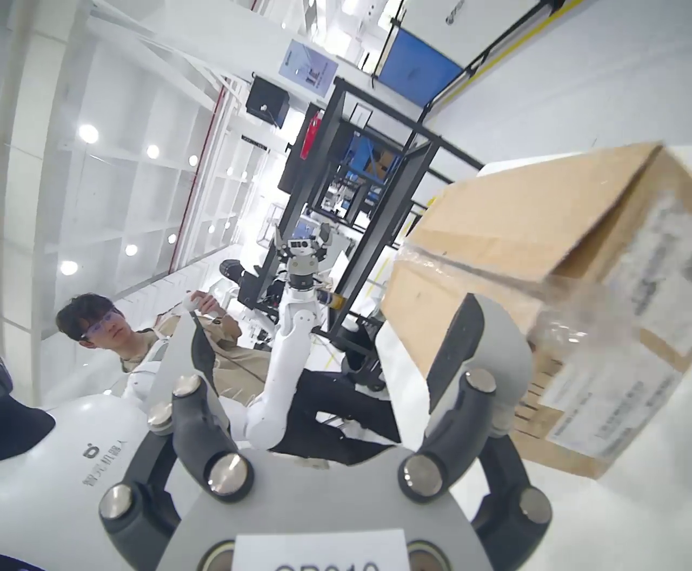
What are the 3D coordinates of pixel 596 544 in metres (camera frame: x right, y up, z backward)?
(0.230, -0.225, -0.201)

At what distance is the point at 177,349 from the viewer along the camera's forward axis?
0.094 m

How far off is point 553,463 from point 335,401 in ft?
3.009

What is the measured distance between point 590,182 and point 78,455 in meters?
0.637

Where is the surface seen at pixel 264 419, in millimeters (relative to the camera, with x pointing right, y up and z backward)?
(-187, -331, -663)

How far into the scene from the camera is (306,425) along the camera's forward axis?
0.987 m

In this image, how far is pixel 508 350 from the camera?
0.247 feet

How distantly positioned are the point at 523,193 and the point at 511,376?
0.785 ft

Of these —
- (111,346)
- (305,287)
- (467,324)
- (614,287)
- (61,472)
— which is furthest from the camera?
(111,346)

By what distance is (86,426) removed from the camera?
377mm

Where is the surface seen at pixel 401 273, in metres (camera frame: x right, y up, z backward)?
(0.107, 0.022, -0.450)

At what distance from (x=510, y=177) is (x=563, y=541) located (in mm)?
368

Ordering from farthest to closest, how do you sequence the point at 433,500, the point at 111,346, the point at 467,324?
1. the point at 111,346
2. the point at 467,324
3. the point at 433,500

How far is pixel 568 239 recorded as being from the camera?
17.0 centimetres

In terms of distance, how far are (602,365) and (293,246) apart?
0.542 metres

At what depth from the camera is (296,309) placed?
0.649 m

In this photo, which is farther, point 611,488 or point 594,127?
point 594,127

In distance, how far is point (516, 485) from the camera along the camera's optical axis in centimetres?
6.7

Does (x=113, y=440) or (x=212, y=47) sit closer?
(x=113, y=440)

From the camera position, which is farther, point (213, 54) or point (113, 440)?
point (213, 54)

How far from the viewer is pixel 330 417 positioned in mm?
1120

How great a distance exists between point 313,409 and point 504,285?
3.245 feet

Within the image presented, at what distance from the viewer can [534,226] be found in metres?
0.207
